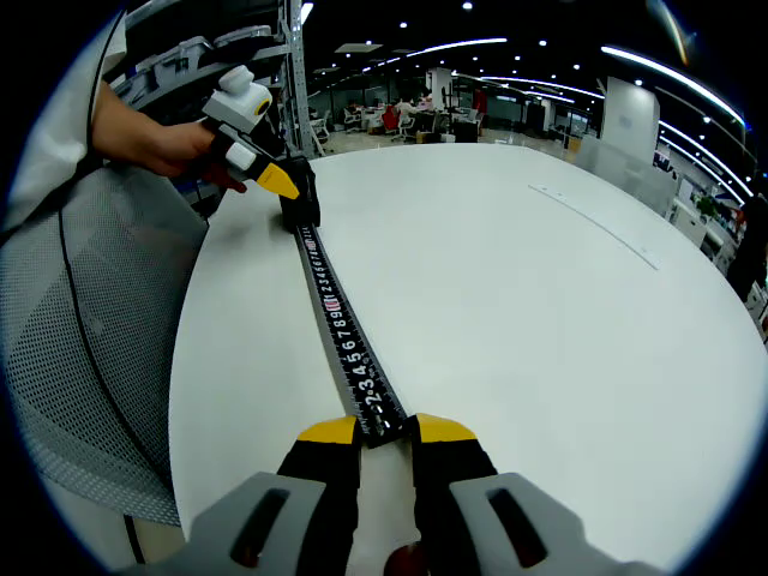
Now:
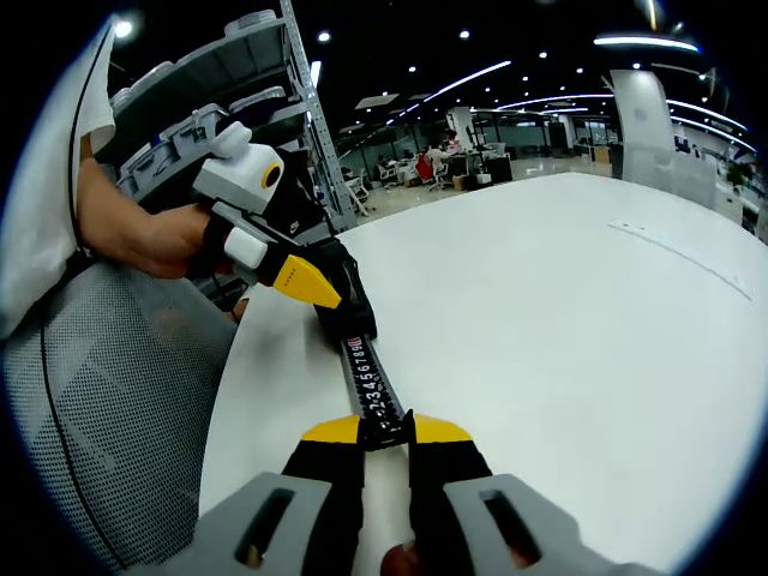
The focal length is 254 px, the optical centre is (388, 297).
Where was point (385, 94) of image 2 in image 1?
[369, 43]
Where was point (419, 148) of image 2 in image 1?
[390, 99]
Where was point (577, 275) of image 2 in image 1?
[481, 210]
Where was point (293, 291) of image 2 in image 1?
[269, 185]
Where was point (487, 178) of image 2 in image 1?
[452, 138]
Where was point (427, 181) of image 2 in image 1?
[391, 132]
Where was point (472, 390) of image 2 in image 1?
[379, 257]
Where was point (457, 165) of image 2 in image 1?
[424, 121]
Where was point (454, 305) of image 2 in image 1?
[379, 214]
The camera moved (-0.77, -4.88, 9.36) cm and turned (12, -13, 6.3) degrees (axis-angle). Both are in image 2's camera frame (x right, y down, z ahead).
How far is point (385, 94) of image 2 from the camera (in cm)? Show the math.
Match in image 1: (369, 43)
Lens distortion: too large to triangulate
Depth by eye ~ 407.1 cm
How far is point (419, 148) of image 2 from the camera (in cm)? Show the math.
Match in image 1: (390, 99)
Lens distortion: too large to triangulate
Depth by eye ~ 529.3 cm
